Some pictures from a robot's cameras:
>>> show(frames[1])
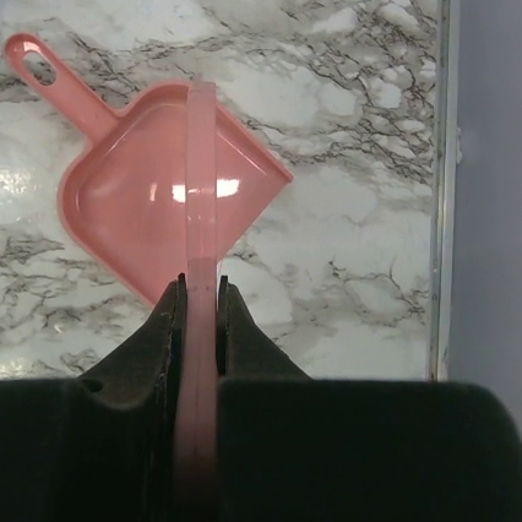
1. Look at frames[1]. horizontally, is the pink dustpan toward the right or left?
Left
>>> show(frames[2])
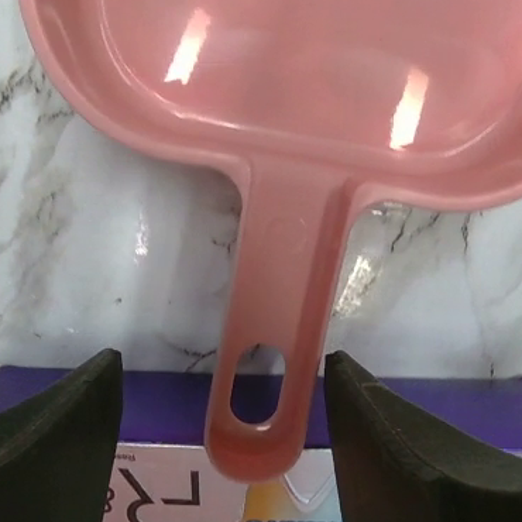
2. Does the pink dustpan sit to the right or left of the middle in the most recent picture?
Right
